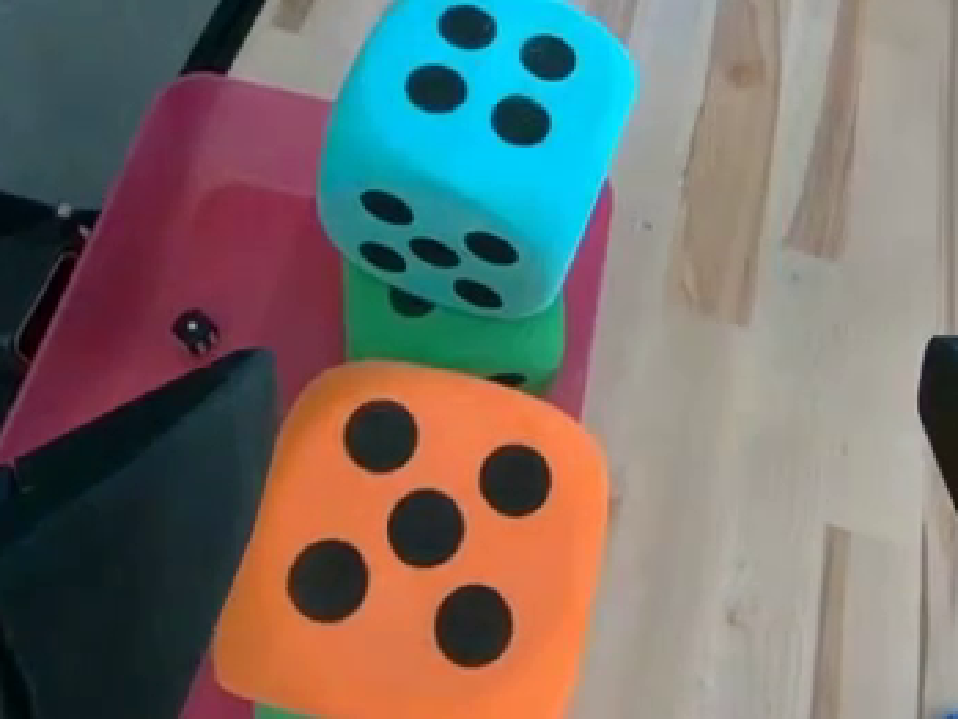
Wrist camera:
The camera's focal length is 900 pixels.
Would the orange die at (x=418, y=550) need a longer hook than the green die at (x=459, y=336) to pull it in to the camera?
Answer: No.
Cropping away the lower part of the picture bit by bit, which of the green die at (x=459, y=336) or the orange die at (x=418, y=550) is the last to remain?
Answer: The green die.
